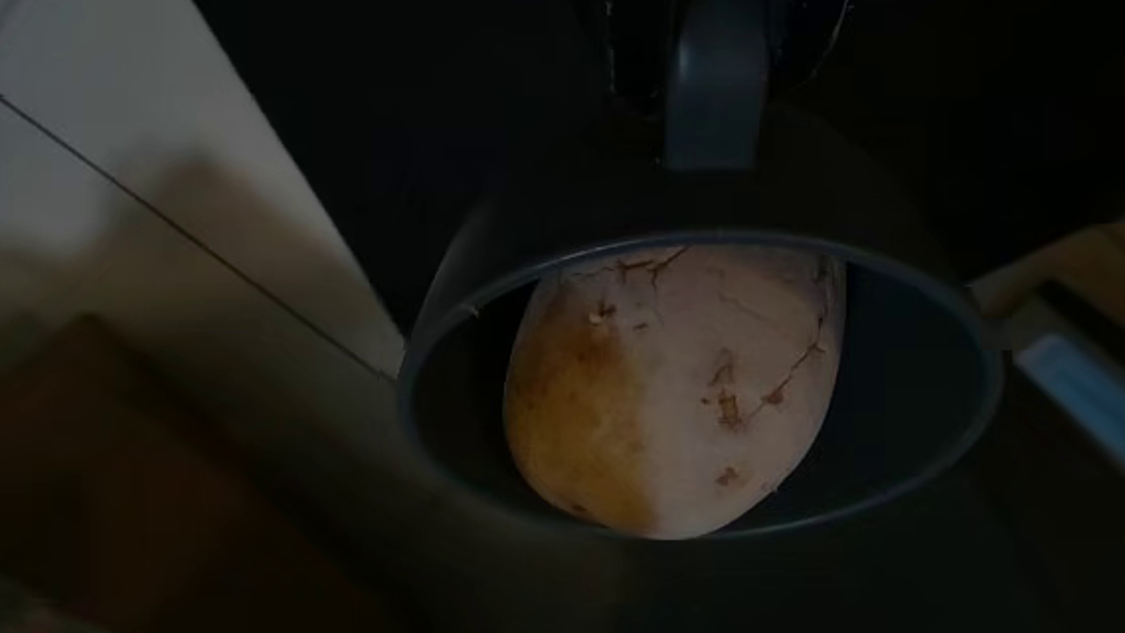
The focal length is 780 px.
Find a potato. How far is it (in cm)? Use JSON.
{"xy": [669, 380], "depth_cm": 10.9}
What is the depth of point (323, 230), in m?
0.725
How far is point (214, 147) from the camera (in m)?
0.689
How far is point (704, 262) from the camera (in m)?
0.113
